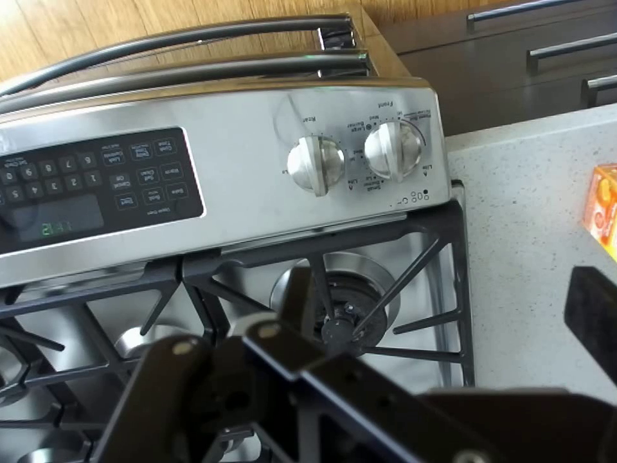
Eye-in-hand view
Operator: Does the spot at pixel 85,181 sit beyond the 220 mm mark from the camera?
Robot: Yes.
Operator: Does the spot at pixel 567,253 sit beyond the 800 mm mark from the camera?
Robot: No.
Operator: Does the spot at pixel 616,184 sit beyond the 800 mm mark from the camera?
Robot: No.
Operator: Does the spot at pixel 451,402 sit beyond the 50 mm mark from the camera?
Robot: Yes.
